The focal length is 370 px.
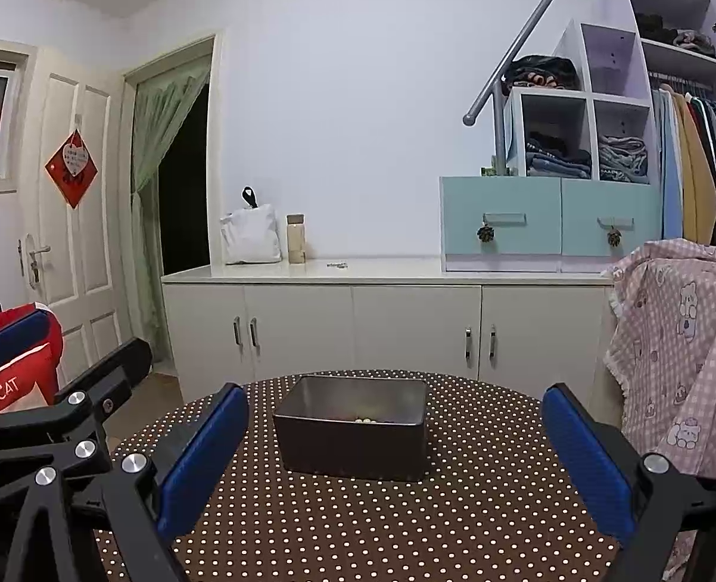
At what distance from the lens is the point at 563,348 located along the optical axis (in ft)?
3.071

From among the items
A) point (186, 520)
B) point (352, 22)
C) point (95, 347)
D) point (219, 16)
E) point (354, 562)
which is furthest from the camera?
point (95, 347)

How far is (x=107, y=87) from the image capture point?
5.201ft

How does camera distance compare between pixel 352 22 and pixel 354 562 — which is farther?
pixel 352 22

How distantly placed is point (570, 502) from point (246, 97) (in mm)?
1824

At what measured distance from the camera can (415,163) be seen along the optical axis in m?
1.369

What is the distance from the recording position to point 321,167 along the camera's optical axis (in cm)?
147.4

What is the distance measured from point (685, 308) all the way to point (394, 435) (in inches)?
29.22

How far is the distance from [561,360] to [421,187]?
82.2cm

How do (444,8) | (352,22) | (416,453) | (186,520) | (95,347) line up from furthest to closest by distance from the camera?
(95,347) > (352,22) > (444,8) > (416,453) > (186,520)

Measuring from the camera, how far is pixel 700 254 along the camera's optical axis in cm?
70.9

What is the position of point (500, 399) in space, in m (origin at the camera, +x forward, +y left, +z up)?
(0.447, -0.184, -0.144)

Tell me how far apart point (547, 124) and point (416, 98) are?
527mm

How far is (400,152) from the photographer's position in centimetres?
137.5

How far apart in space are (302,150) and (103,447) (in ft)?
5.084

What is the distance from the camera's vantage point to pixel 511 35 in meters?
1.152

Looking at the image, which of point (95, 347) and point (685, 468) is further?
point (95, 347)

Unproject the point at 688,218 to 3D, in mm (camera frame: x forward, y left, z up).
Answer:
(757, -973, 212)

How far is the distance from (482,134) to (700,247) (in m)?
0.897

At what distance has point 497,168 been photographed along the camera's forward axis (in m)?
1.044

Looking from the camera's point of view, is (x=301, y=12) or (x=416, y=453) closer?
(x=416, y=453)

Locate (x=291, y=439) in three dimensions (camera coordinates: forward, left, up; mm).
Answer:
(338, 67, -144)

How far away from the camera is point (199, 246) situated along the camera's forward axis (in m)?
2.214
